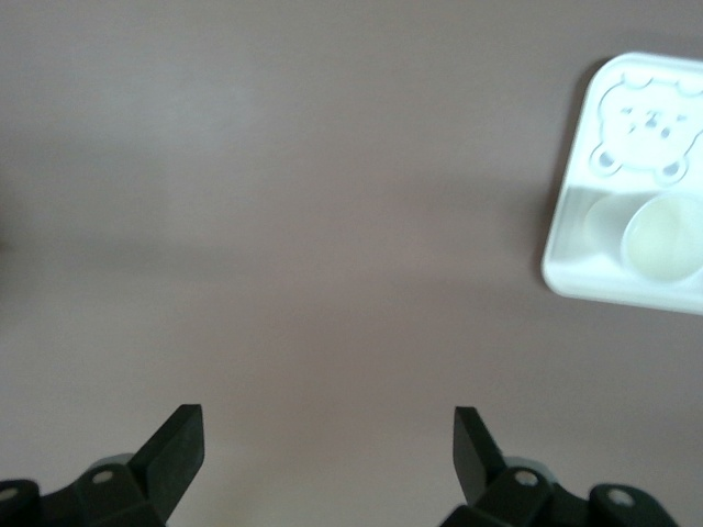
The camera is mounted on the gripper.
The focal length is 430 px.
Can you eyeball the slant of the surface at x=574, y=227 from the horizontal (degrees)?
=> 5
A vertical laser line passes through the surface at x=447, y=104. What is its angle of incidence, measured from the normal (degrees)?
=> 0
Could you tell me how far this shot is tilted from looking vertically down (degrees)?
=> 15
